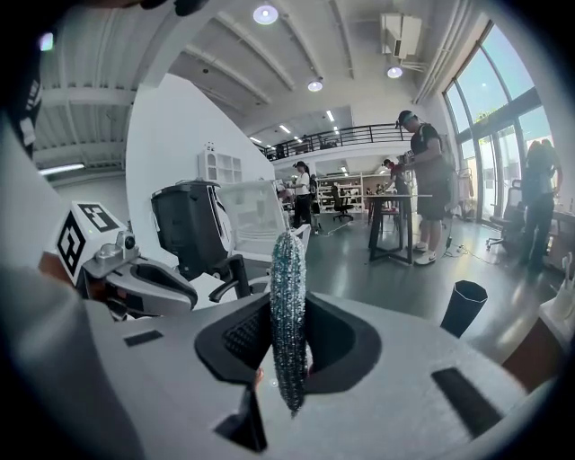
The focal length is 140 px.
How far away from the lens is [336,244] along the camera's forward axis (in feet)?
7.12

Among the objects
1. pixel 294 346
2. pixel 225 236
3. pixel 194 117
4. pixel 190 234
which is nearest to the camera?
pixel 294 346

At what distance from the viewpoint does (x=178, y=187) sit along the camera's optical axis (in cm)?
98.6

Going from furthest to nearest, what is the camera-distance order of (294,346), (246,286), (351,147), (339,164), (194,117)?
(339,164), (351,147), (194,117), (246,286), (294,346)

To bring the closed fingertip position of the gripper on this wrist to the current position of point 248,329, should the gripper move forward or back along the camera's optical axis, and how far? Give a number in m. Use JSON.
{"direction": "back", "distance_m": 0.042}

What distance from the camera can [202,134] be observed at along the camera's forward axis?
7.095 feet

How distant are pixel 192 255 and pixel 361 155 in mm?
5570

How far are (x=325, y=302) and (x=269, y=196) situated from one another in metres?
0.67

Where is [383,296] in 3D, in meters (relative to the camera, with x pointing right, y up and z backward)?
(0.763, -0.583, -0.895)

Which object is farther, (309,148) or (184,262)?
(309,148)

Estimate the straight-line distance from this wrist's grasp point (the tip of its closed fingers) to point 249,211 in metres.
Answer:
0.77

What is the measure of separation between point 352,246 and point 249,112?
6.83 m

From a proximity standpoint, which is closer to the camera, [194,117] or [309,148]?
[194,117]

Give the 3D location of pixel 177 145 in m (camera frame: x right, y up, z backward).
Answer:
(-1.970, 1.415, -1.743)

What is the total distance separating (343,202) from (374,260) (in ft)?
10.06

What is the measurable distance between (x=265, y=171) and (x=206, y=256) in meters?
3.48

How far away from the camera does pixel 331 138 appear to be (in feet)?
15.45

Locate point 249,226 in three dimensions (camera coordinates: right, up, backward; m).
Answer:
(-0.277, -0.008, -0.901)

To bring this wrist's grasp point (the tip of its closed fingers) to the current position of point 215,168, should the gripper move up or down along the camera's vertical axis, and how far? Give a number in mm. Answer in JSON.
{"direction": "up", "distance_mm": 1237}

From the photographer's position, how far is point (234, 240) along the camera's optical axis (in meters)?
0.98

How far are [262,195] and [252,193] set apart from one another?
0.235 feet

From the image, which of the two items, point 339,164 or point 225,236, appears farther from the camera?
point 339,164

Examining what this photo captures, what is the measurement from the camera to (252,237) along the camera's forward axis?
908mm

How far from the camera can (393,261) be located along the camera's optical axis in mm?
1335

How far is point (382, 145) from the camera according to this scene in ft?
12.54

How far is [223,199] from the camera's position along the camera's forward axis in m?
0.85

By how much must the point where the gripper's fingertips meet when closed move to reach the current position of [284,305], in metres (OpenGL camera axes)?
(0.004, 0.003, 0.030)
